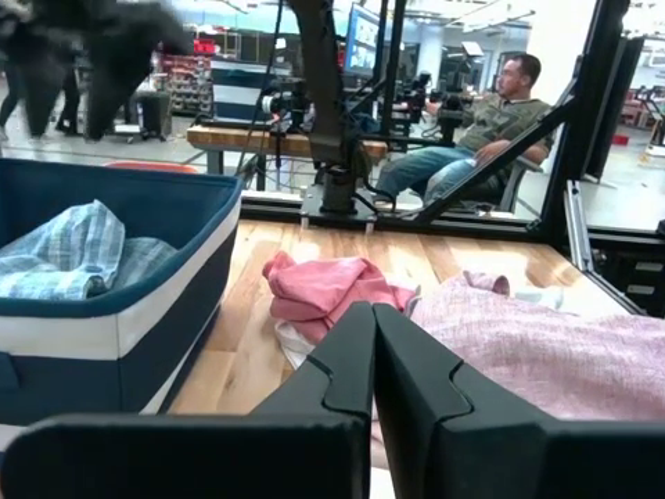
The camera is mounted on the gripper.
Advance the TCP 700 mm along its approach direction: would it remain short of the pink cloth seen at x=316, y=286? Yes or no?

no

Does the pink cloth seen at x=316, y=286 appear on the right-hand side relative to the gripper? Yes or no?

no

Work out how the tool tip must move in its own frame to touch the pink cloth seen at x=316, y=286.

24 mm left, then 122 mm down, then 299 mm forward

